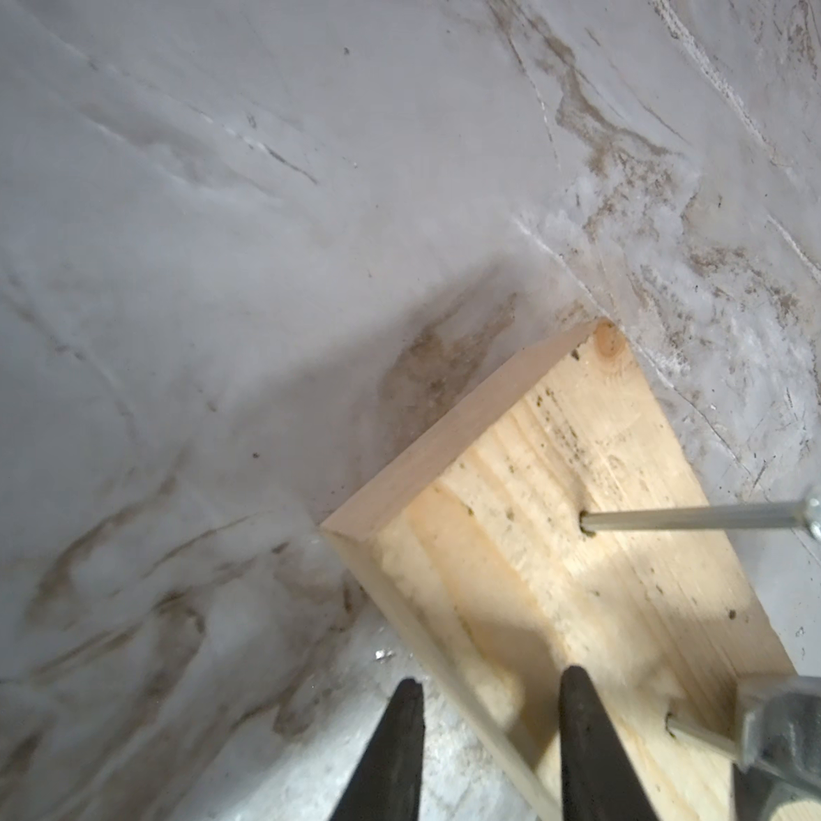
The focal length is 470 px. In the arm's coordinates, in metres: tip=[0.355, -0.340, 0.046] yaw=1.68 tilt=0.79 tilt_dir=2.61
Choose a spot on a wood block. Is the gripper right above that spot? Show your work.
Wood block: pixel (512, 597)
Where the gripper would land: (474, 702)
Offset right in the image: about 0.003 m
Offset up in the image: about 0.020 m
Image right, in the arm's axes = (cos(yaw), sin(yaw)) = (cos(1.68), sin(1.68)) = (-0.109, 0.994)
Image up, in the arm's axes = (-sin(yaw), cos(yaw)) = (-0.994, -0.109)
Move = offset right * image right + offset up * image up = 0.003 * (-0.109, 0.994) + 0.020 * (-0.994, -0.109) = (-0.020, 0.001) m
New position = tip + move = (0.355, -0.340) + (-0.020, 0.001) = (0.335, -0.339) m
Distance to move = sqrt((-0.020)^2 + 0.001^2) = 0.02002 m
Lined up (within 0.02 m)? 0.02002 >= 0.02, so no
